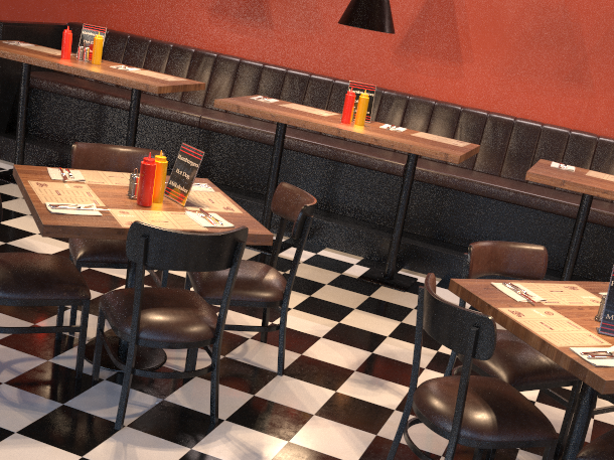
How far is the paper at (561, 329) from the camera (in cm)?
335.7
